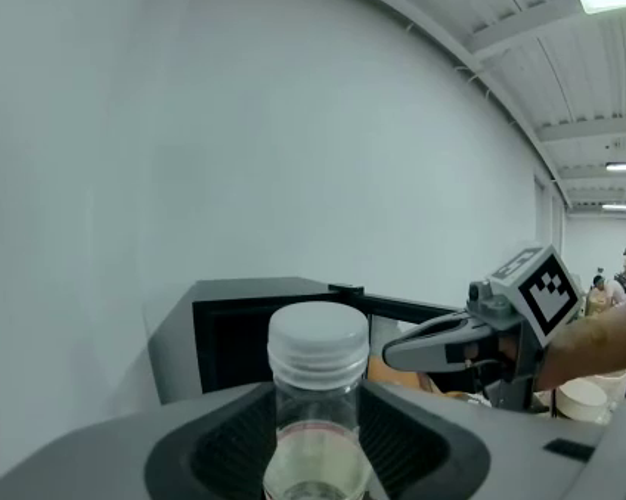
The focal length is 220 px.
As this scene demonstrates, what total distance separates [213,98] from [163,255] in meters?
0.572

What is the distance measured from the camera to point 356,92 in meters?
0.960

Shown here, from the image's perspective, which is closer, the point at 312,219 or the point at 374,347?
the point at 374,347

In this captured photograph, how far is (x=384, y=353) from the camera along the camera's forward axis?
0.655 ft

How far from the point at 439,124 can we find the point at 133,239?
169.8 centimetres

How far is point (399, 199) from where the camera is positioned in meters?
1.080

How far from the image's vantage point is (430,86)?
123.4cm

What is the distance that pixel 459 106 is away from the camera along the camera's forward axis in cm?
140.1

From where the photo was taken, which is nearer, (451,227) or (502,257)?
(451,227)

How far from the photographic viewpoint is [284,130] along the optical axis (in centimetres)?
80.9

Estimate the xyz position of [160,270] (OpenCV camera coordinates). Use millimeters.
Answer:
(-473, 55, 610)

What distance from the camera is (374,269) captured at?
1.013m

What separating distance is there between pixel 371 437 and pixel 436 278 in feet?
4.488

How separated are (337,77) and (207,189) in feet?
2.584

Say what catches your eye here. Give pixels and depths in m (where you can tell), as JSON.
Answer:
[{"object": "white cap", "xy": [319, 342], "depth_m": 0.089}, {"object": "drink bottle", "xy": [316, 469]}]

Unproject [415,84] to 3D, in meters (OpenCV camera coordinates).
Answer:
(0.622, -1.035, 1.163)

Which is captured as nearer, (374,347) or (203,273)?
(374,347)

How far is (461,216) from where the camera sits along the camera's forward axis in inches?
53.78
